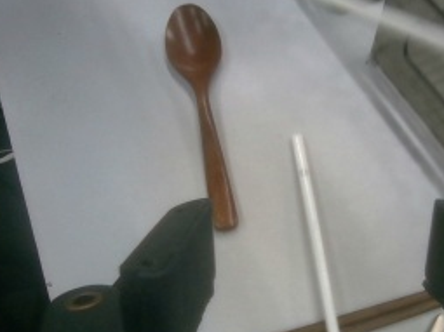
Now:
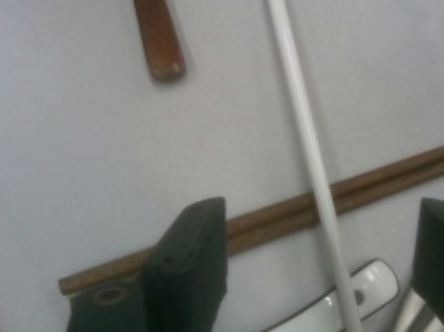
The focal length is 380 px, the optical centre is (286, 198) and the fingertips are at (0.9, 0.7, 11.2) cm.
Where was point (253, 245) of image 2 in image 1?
out of view
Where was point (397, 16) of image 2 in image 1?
[391, 191]
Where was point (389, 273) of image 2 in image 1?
out of view
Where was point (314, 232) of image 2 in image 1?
out of view
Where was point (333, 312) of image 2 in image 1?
out of view
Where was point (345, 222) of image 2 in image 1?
out of view
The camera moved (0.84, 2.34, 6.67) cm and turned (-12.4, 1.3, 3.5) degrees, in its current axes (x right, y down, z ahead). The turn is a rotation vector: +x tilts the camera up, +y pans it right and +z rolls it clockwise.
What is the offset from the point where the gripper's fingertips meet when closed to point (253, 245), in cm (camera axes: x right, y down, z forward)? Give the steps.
Match in image 1: out of view, so can't triangulate
Depth ≈ 15.4 cm
Right of the camera = (x - centre x) · depth / focal length = (253 - 286) · 15.4 / 380 = -1.3 cm
Down from the camera = (y - centre y) · depth / focal length = (245 - 198) · 15.4 / 380 = 1.9 cm
Offset = (right, down, depth) - fingertips = (-1.3, 1.9, 15.4) - (0.9, 0.7, 11.2) = (-2.2, 1.2, 4.2) cm
Between the fingers? no
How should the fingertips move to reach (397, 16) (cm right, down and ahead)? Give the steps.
Match in image 1: (391, 191)
Lens distortion: small
Without the rotation = (391, 191) rotated by (12.4, -1.3, -3.5) degrees = (382, 101)
Shift in y = 101 - 16 = 85 px
Pixels from centre = 101 - 198 = -97 px
Depth = (focal length · move down - pixels from centre · move ahead) / shift = (380 · 2.34 - (-97) · 6.67) / 85 = (889.2 - (-646.99)) / 85 = 1536.19 / 85 = 18.1 cm
Right of the camera = (x - centre x) · depth / focal length = (397 - 286) · 18.1 / 380 = 5.3 cm
Down from the camera = (y - centre y) · depth / focal length = (16 - 198) · 18.1 / 380 = -8.7 cm
Offset = (right, down, depth) - fingertips = (5.3, -8.7, 18.1) - (0.9, 0.7, 11.2) = (4.4, -9.4, 6.9) cm
Between the fingers? no
